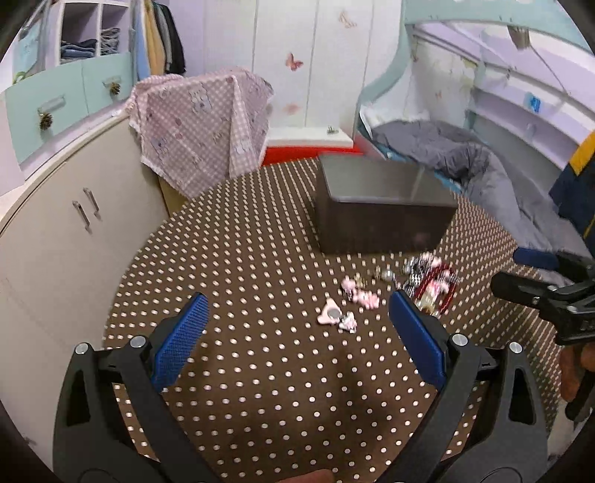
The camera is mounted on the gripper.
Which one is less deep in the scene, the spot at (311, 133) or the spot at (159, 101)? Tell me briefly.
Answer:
The spot at (159, 101), I think.
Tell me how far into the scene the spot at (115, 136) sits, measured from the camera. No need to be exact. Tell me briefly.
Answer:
Maybe 592 millimeters.
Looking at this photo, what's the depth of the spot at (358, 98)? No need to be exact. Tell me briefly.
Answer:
Estimated at 1458 millimeters.
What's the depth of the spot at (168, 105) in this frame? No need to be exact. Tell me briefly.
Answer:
Somewhere near 727 millimeters.
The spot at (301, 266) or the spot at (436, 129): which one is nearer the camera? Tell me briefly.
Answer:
Should be the spot at (301, 266).
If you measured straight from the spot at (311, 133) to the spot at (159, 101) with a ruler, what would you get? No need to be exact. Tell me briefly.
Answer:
1005 millimeters or so.
